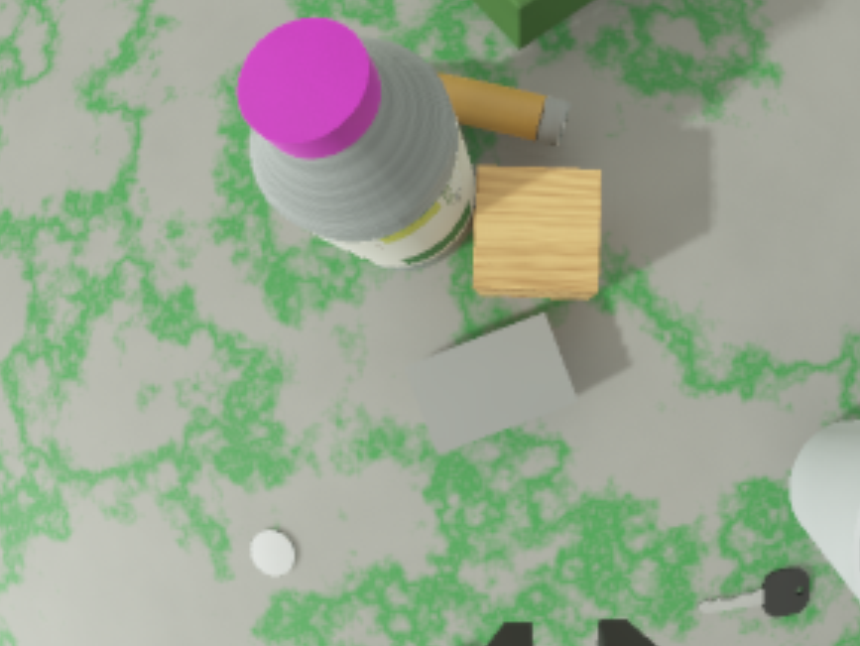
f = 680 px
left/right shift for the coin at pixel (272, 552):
left: 115 mm
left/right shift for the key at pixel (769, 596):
right: 97 mm
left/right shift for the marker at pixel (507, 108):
left: 15 mm
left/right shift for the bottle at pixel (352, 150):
left: 49 mm
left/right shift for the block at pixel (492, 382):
left: 21 mm
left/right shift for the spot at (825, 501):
right: 95 mm
